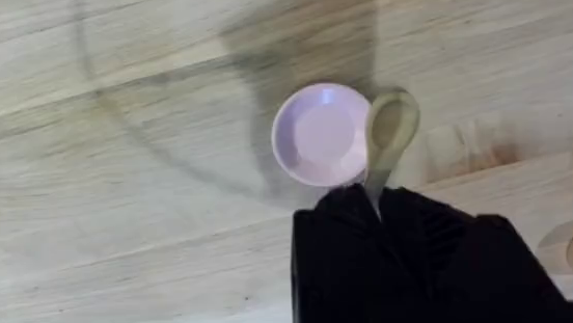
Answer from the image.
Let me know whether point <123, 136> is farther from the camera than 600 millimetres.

No.

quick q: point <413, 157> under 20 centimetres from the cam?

No.

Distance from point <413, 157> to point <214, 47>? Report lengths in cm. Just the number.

17.0

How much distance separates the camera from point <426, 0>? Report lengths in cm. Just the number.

25.2

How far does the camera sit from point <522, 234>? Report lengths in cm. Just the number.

32.8

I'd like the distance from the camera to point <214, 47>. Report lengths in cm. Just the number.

25.7

